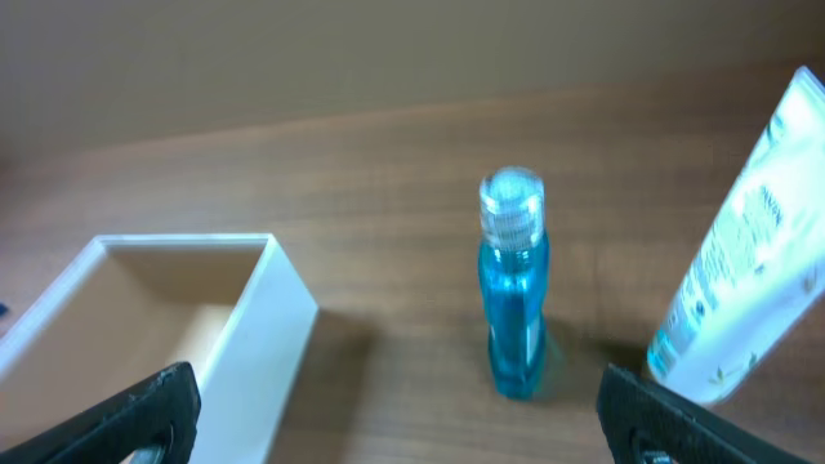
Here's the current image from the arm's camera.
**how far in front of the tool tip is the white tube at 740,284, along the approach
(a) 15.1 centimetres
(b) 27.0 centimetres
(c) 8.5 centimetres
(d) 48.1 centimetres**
c

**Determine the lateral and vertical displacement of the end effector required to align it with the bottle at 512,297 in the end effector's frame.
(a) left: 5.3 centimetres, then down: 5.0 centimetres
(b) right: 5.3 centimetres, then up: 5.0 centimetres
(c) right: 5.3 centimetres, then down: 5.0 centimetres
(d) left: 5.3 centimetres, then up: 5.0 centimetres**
c

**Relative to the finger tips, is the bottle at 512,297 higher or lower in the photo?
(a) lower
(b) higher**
b

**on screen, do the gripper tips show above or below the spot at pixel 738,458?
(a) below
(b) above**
b

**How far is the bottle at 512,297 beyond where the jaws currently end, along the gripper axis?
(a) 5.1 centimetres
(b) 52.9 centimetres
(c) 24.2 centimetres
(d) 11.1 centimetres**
d

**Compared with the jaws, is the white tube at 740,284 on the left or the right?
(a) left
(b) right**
b

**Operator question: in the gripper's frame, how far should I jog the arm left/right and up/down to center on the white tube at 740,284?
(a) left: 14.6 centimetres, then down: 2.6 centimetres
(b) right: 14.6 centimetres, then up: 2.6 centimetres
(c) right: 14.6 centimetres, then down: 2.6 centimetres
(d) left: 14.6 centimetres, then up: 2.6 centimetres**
c

